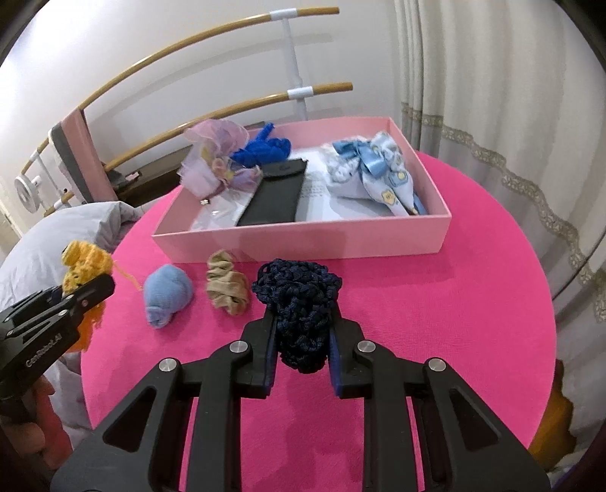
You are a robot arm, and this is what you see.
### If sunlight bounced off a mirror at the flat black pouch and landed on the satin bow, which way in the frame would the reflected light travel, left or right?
right

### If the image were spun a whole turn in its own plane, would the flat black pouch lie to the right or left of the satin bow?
left

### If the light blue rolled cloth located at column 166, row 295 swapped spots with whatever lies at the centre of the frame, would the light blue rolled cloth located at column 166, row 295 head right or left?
right

